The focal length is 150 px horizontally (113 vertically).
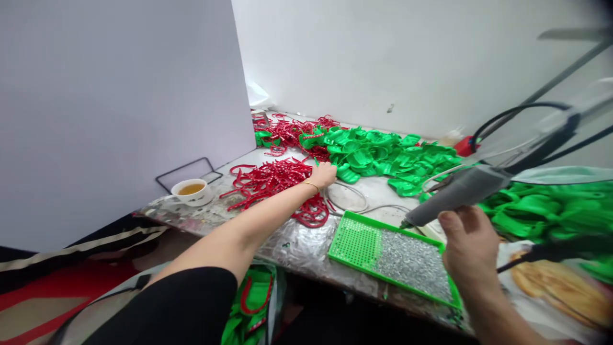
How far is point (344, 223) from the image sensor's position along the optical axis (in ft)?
1.351

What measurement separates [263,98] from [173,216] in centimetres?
112.9

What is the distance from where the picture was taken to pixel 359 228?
403 millimetres

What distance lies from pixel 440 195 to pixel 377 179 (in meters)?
0.401

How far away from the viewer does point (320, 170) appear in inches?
17.65

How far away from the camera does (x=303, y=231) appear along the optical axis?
15.25 inches

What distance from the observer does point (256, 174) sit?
0.528m

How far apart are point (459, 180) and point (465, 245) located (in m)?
0.103

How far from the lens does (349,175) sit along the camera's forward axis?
22.54 inches

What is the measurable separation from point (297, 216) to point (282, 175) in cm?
17.5

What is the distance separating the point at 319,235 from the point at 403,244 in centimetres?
20.6

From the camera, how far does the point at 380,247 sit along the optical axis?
360 millimetres

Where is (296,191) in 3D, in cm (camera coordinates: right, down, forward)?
(-2.9, 5.9, 33.1)

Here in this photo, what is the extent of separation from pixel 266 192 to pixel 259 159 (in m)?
0.255

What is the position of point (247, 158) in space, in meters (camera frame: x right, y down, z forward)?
(-0.268, -0.073, 0.646)

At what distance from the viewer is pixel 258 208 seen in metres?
0.253

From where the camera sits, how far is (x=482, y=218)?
20.4 cm

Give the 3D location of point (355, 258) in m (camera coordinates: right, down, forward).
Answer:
(0.102, 0.257, 0.334)
